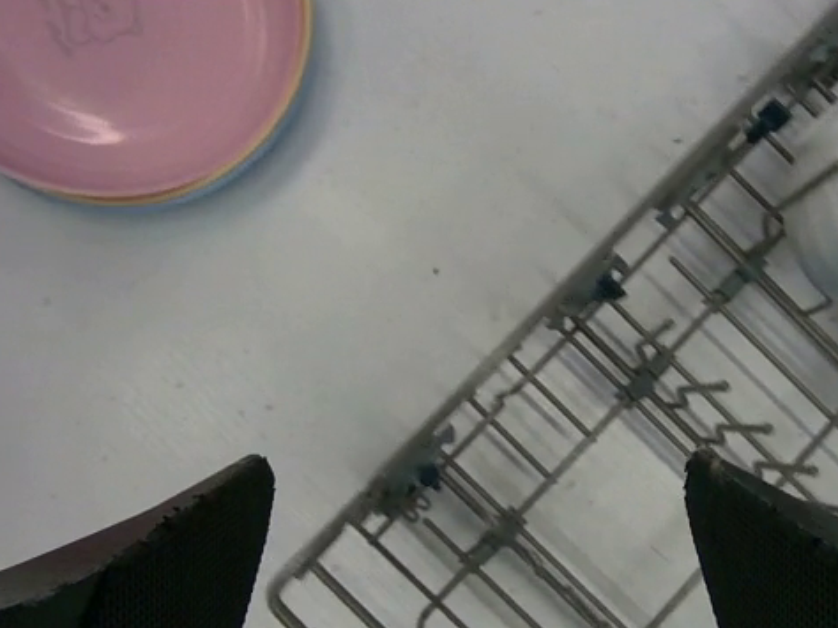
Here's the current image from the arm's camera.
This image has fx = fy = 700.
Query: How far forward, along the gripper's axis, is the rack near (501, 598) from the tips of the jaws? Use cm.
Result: In the gripper's forward direction, the gap from the tips to the rack near (501, 598) measures 6.4 centimetres.
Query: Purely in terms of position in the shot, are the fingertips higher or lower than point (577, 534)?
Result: The fingertips are higher in the shot.
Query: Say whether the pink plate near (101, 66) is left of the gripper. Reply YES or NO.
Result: YES.
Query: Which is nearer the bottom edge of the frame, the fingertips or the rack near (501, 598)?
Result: The rack near (501, 598) is nearer the bottom of the frame than the fingertips.
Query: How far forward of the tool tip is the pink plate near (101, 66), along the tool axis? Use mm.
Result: The forward offset of the pink plate near (101, 66) from the gripper's fingertips along the gripper's pointing direction is 282 millimetres.
